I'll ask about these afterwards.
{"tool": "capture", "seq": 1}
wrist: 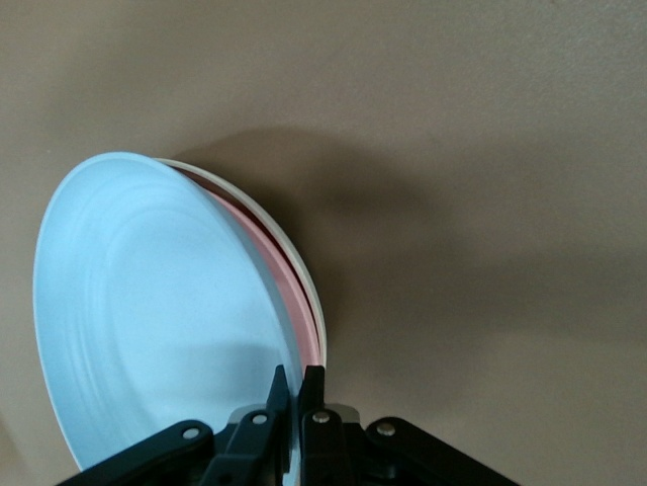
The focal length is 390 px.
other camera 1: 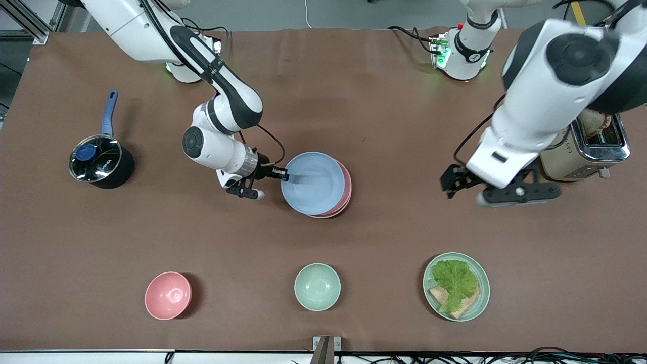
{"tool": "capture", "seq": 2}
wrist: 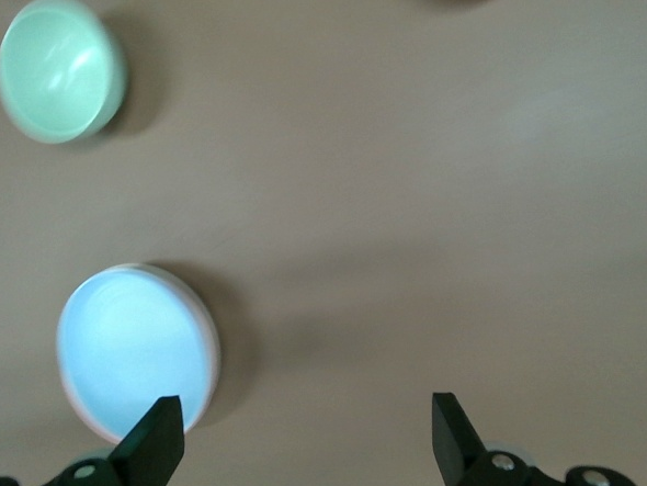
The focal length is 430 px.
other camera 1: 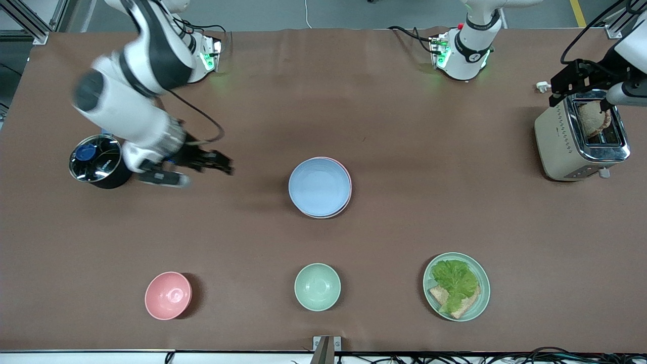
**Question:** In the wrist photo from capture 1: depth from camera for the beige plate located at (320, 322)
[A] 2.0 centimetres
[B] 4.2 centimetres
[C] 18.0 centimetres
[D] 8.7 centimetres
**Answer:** [C]

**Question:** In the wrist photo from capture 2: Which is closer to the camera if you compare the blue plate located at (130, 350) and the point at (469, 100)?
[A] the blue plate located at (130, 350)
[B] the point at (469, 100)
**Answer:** [B]

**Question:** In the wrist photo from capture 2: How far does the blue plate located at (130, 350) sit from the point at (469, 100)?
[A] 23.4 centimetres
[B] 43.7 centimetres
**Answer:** [B]

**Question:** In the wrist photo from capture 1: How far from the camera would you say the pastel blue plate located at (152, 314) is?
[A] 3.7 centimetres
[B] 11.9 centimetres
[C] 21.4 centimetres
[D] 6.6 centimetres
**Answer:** [C]

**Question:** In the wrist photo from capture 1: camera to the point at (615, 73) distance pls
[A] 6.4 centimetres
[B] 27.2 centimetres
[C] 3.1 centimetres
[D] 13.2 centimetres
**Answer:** [D]

